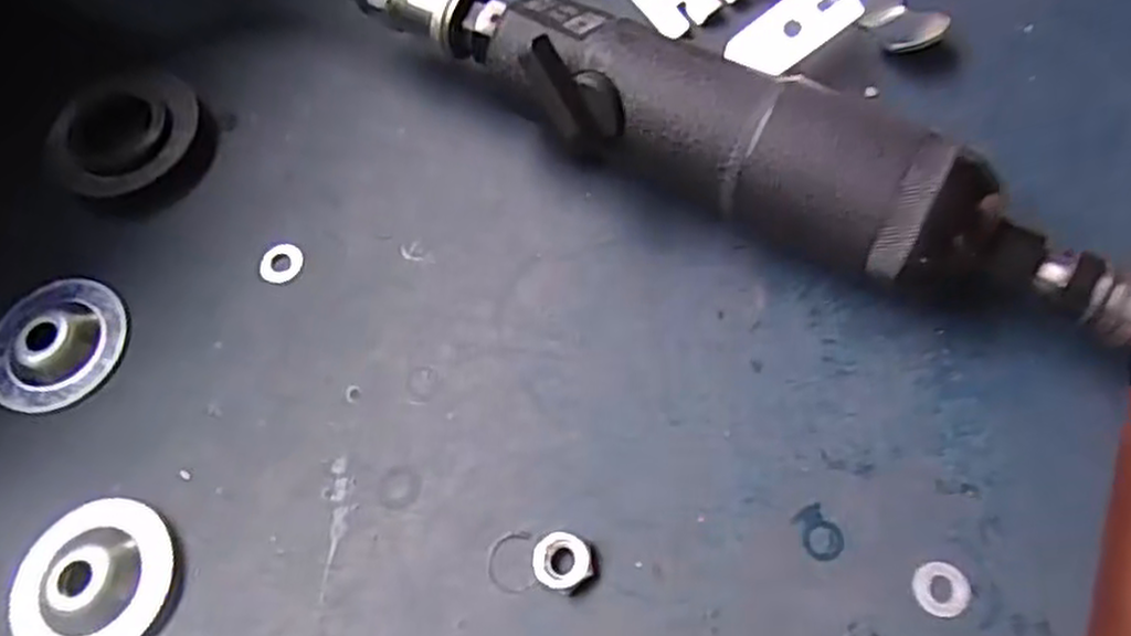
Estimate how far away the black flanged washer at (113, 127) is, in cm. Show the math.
Opposite edges: (47, 136), (196, 136)
True size ≈ 4.6 cm
Size in pixels = 196 - 47 = 149 px
Focal length ≈ 820 px
Depth = focal length * true size / size in pixels = 820 * 4.6 / 149 = 25.3 cm
